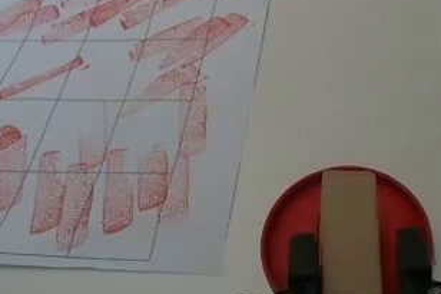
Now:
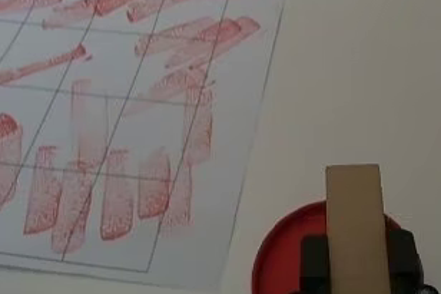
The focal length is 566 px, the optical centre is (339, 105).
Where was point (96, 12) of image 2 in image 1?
[92, 23]
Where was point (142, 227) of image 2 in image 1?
[142, 218]
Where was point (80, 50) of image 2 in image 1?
[78, 61]
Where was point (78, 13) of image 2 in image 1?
[74, 27]
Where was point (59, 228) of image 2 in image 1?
[63, 226]
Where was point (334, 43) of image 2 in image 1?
[322, 31]
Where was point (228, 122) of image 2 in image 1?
[222, 114]
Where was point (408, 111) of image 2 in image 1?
[398, 87]
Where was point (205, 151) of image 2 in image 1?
[201, 143]
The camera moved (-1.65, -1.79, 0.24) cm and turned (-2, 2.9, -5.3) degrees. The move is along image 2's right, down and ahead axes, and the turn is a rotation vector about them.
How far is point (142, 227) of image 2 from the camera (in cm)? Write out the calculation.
In image 1: (142, 218)
Lens distortion: small
Corrected for the turn = (142, 218) rotated by (2, -2.9, 5.3) degrees = (102, 179)
Disparity in y = 179 − 227 = -48 px
Pixels from centre = 179 − 105 = 74 px
Depth = (focal length × move down − pixels from centre × move ahead) ÷ disparity = (566 × (-1.79) − 74 × 0.24) ÷ (-48) = (-1013.14 − 17.76) ÷ (-48) = -1030.9 ÷ (-48) = 21.5 cm
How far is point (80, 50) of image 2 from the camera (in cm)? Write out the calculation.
In image 1: (78, 61)
Lens distortion: small
Corrected for the turn = (78, 61) rotated by (2, -2.9, 5.3) degrees = (48, 14)
Disparity in y = 14 − 50 = -36 px
Pixels from centre = 14 − 105 = -91 px
Depth = (focal length × move down − pixels from centre × move ahead) ÷ disparity = (566 × (-1.79) − (-91) × 0.24) ÷ (-36) = (-1013.14 − (-21.84)) ÷ (-36) = -991.3 ÷ (-36) = 27.5 cm
